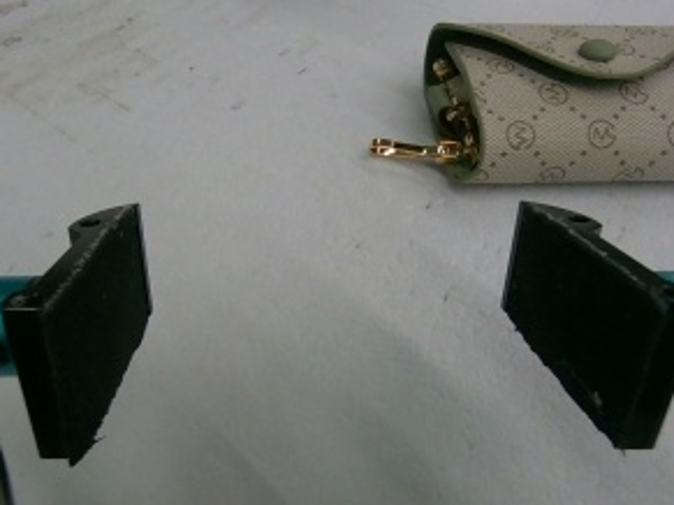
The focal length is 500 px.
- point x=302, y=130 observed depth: 178 millimetres
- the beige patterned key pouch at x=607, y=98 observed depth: 158 millimetres
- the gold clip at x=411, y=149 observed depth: 166 millimetres
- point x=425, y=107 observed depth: 190 millimetres
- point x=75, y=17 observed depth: 214 millimetres
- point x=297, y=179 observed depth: 164 millimetres
